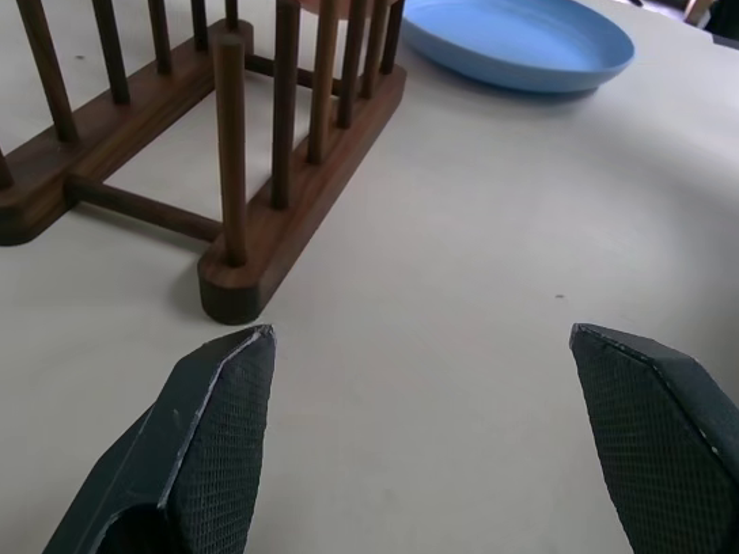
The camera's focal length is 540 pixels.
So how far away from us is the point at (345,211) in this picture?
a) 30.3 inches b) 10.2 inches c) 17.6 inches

b

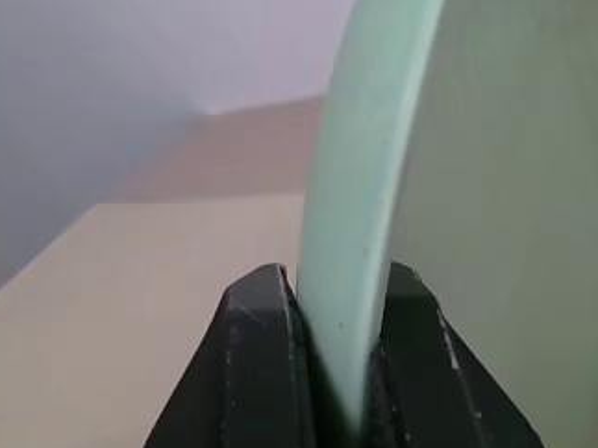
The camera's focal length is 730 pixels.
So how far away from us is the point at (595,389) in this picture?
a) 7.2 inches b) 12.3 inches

a

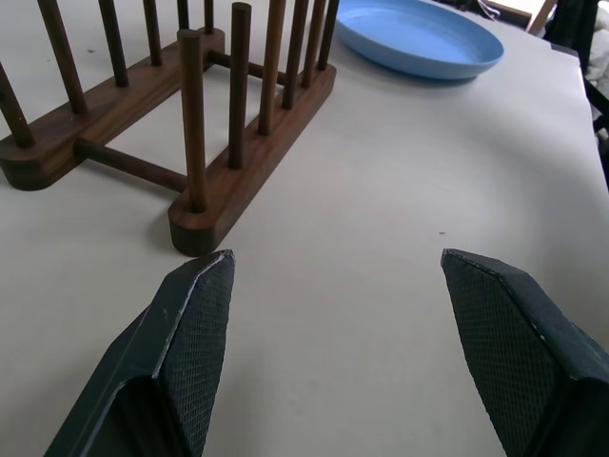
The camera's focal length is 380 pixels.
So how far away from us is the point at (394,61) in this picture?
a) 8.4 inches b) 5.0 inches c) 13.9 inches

c

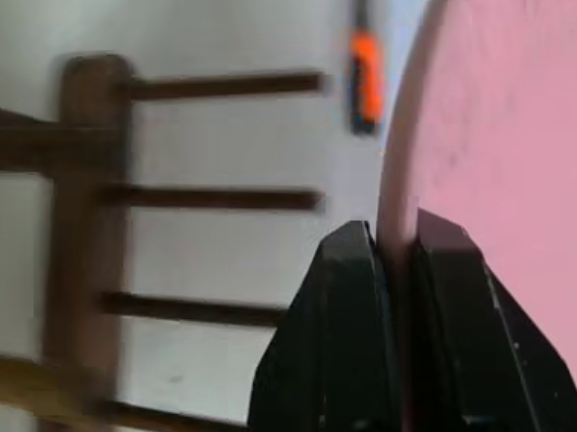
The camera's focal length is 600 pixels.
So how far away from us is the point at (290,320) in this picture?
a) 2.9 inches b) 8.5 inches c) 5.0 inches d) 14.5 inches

a

